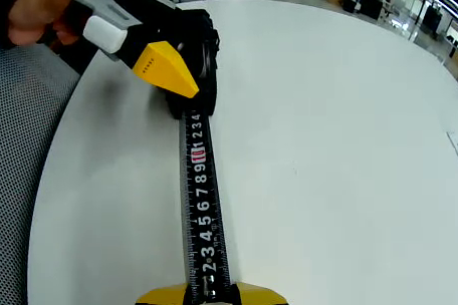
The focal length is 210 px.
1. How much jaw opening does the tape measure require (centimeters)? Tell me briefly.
It's about 2.3cm across.
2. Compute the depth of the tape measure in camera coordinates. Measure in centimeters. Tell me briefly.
I'd say 12.0cm.
